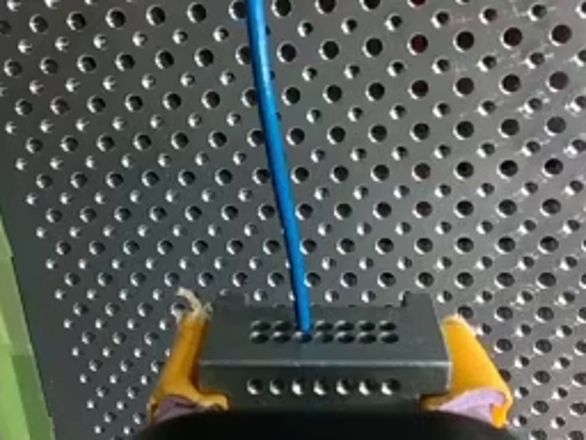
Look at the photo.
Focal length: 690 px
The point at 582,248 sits 33.4 cm from the camera.
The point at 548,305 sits 35.1 cm from the camera.
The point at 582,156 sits 31.5 cm from the camera.
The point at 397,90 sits 31.9 cm from the camera.
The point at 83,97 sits 35.1 cm from the camera.
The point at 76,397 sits 44.1 cm from the camera.
